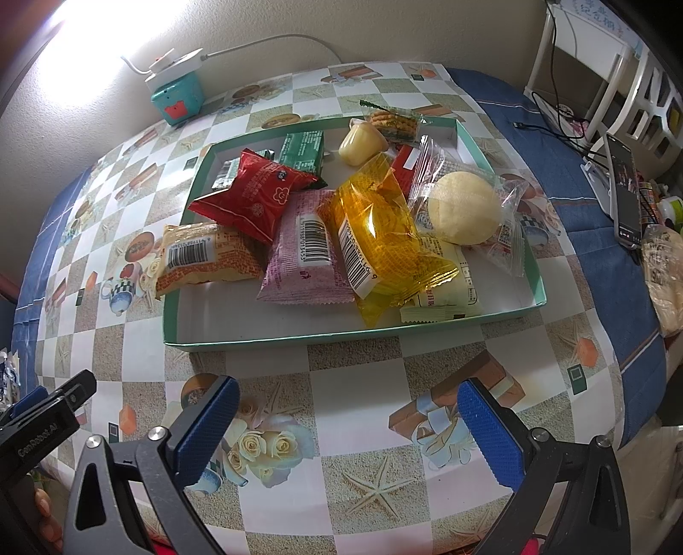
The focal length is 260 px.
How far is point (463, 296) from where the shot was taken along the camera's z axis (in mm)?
168

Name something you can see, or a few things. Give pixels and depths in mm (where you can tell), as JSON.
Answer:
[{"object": "yellow packet", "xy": [379, 230], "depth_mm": 150}, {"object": "biscuit pack", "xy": [394, 121], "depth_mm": 197}, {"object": "teal box", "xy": [177, 96]}, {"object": "stand", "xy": [597, 188]}, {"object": "shallow teal tray", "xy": [273, 339]}, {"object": "clear-wrapped bun", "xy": [462, 207]}]

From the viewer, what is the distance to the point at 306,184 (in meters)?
0.197

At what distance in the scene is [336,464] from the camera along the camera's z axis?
0.150 meters

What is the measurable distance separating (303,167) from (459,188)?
0.132m

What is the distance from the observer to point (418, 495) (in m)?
0.135

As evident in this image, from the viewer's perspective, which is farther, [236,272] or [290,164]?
[290,164]

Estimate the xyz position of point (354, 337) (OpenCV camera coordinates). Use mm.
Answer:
(5, 23, 166)

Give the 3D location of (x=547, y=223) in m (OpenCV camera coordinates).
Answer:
(0.214, -0.083, 0.210)

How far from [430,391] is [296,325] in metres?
0.106

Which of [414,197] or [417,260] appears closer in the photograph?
[417,260]

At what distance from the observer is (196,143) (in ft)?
0.939

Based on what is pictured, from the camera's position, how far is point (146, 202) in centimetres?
25.6

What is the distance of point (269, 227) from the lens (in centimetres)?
16.8

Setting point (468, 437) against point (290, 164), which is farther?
point (290, 164)

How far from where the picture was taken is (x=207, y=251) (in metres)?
0.163

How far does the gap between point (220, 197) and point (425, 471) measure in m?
0.231

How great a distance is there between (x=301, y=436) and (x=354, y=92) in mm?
429
